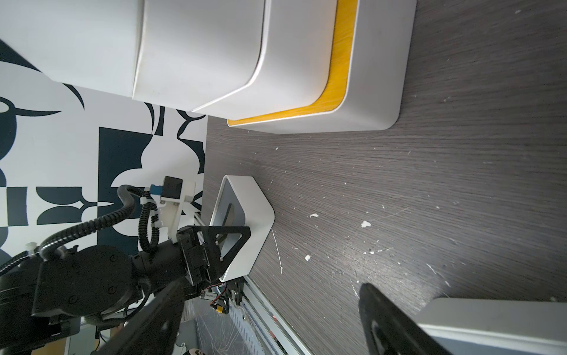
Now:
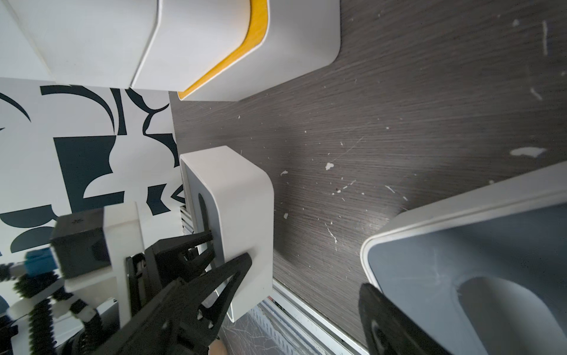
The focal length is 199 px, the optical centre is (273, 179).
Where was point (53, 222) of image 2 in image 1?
[80, 202]
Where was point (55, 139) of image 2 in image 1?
[100, 128]
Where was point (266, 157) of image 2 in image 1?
[297, 194]
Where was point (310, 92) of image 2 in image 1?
[357, 148]
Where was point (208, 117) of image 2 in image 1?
[243, 139]
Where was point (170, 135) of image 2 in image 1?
[201, 143]
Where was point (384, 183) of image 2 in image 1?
[425, 261]
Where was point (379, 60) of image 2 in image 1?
[438, 141]
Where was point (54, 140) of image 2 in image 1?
[99, 129]
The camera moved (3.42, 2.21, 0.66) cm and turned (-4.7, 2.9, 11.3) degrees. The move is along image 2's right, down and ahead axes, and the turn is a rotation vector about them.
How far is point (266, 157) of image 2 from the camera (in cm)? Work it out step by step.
Match in image 1: (297, 194)
Lens distortion: small
Corrected for the turn = (297, 194) rotated by (4.7, -2.9, -11.3) degrees = (288, 174)
Shift in x = 288 - 266 = 22 px
Pixels from centre = 288 - 273 = 15 px
Depth = (focal length * move right - pixels from centre * move ahead) / shift = (199 * 3.42 - 15 * 0.66) / 22 = (680.58 - 9.9) / 22 = 670.68 / 22 = 30.5 cm
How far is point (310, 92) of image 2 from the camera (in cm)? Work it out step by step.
Match in image 1: (357, 148)
Lens distortion: small, but non-square pixels can throw off triangulation
Depth by eye ~ 22.7 cm
